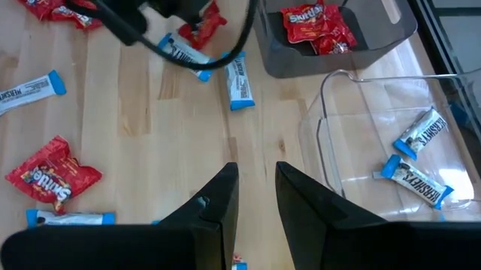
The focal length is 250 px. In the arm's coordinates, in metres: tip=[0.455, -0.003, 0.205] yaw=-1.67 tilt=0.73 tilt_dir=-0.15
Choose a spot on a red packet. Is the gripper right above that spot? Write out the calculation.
Red packet: pixel (50, 177)
Where the gripper would land: (241, 209)
Error right in the image ≈ -0.222 m
Error up in the image ≈ 0.032 m
Image right, in the arm's axes = (cos(yaw), sin(yaw)) = (cos(-1.67), sin(-1.67)) = (-0.099, -0.995)
Image up, in the arm's axes = (-sin(yaw), cos(yaw)) = (0.995, -0.099)
Move = error right × image right + error up × image up = -0.222 × (-0.099, -0.995) + 0.032 × (0.995, -0.099) = (0.054, 0.218) m
Target = tip + move = (0.455, -0.003) + (0.054, 0.218) = (0.509, 0.215) m
Length of the move = √(0.054² + 0.218²) = 0.225 m
Lined up (within 0.02 m)? 0.225 ≥ 0.02, so no
